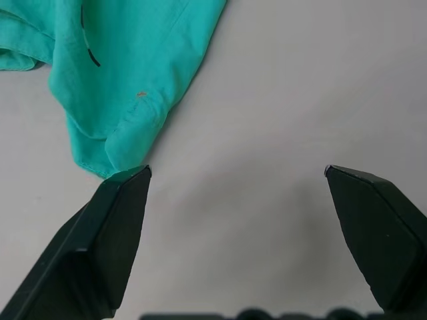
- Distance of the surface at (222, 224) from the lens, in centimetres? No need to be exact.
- ~12 centimeters
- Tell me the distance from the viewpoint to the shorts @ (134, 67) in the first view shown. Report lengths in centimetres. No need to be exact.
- ~15 centimeters
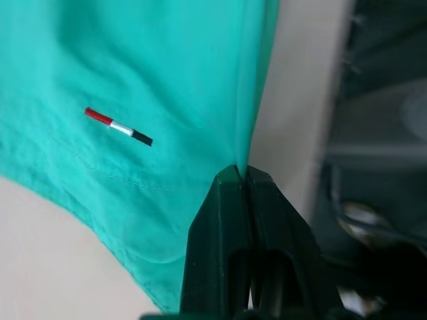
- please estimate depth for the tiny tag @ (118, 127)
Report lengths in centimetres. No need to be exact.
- ~13 centimeters
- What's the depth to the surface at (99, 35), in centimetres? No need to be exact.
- ~13 centimeters
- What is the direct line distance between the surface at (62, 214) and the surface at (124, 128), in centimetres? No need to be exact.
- ~7 centimeters
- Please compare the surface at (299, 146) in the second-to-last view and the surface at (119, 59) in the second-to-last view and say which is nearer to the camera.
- the surface at (299, 146) in the second-to-last view
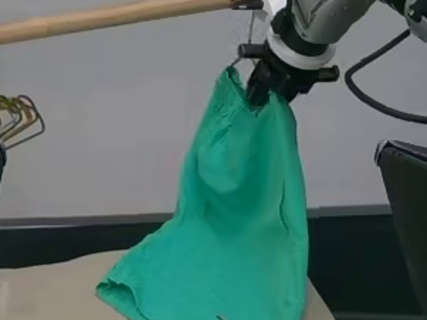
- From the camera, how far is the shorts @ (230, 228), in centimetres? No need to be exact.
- ~67 centimeters
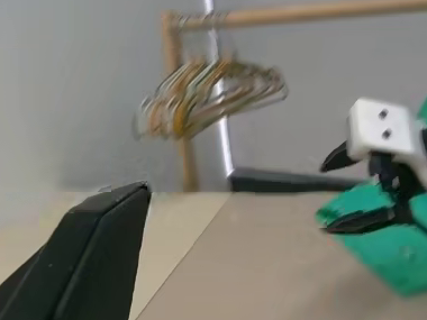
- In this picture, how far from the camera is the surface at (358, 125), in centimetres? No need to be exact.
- ~35 centimeters
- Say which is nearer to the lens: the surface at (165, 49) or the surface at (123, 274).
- the surface at (123, 274)
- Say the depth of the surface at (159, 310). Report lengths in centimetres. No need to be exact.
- ~47 centimeters
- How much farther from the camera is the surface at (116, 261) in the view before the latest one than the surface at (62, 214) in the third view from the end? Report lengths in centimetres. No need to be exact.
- 53 centimeters
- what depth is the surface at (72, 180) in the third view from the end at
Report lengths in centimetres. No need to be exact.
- ~14 centimeters
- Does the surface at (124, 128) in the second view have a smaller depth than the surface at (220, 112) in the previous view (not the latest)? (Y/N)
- Y
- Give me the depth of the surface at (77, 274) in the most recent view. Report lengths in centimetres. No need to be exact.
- ~7 centimeters
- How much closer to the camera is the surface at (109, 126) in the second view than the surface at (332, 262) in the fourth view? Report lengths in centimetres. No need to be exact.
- 39 centimeters
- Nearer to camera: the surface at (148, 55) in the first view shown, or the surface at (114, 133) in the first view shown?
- the surface at (114, 133) in the first view shown
